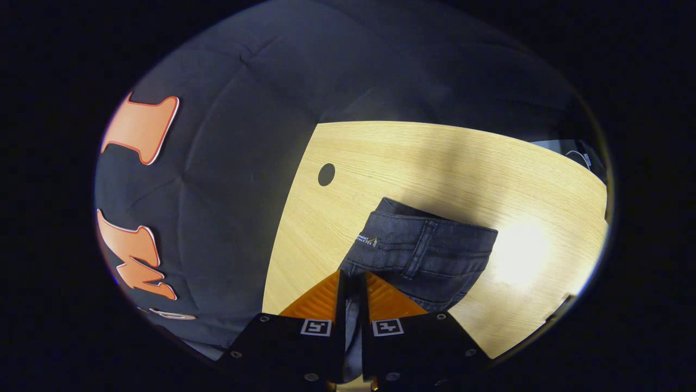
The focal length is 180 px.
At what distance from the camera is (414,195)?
0.244 metres

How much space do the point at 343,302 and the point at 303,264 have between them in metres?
0.331

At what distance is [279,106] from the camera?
33.5 centimetres

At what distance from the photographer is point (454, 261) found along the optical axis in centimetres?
14.5

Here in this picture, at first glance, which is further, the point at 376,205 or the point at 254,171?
the point at 254,171

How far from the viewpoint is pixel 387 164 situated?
0.935 feet

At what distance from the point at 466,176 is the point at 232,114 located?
1.456 ft

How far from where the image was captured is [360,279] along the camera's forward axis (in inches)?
4.81

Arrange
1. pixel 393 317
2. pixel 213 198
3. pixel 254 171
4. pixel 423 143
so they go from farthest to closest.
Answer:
pixel 254 171
pixel 213 198
pixel 423 143
pixel 393 317

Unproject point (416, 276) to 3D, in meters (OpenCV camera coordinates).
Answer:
(0.068, 0.087, 0.151)

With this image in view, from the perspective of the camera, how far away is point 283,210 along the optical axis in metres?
0.476

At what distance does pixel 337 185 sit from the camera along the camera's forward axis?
0.352 m

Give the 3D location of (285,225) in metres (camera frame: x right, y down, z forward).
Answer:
(-0.180, 0.078, 0.462)

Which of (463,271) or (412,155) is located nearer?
(463,271)

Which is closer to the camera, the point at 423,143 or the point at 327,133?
the point at 423,143

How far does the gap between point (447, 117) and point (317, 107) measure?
1.609ft

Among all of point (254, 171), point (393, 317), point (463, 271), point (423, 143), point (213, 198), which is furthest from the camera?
point (254, 171)

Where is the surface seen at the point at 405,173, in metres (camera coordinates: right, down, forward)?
(0.088, -0.048, 0.260)

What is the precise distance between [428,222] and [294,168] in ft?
1.281

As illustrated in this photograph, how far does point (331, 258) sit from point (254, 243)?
26.4cm

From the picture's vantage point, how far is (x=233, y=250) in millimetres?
393

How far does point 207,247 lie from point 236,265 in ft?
0.405

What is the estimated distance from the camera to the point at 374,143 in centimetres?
31.2
